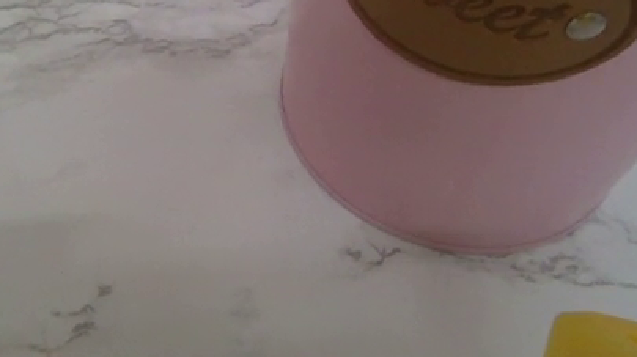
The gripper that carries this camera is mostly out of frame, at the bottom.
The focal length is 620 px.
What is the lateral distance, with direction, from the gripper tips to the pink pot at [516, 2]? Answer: For the pink pot at [516, 2]: 4.5 cm to the right.
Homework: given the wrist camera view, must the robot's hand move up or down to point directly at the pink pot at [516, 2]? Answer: Up, toward the pink pot at [516, 2].
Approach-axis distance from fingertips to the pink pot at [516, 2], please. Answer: I'd say 3.0 cm.
